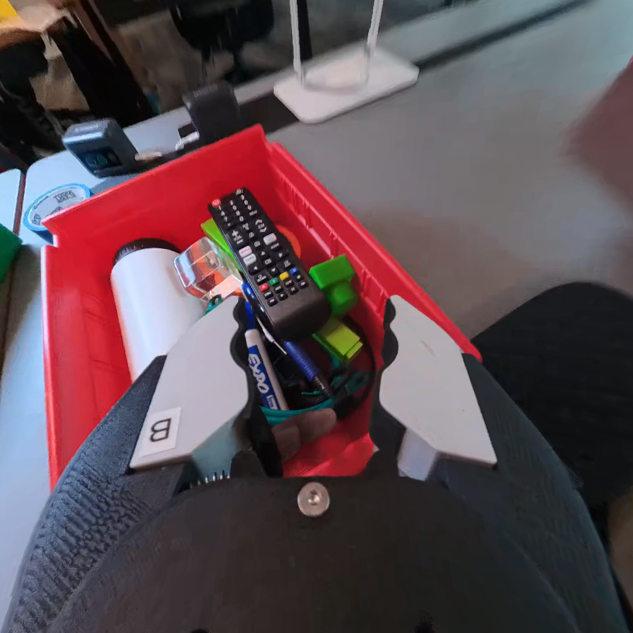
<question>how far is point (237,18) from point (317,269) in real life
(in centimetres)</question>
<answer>195.0 cm</answer>
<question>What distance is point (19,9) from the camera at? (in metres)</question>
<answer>1.069 m</answer>
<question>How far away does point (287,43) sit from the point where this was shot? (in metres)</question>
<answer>2.322 m</answer>
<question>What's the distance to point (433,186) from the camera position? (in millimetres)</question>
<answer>334 mm</answer>
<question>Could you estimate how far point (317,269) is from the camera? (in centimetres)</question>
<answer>20.4 cm</answer>
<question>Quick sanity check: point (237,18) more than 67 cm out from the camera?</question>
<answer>yes</answer>
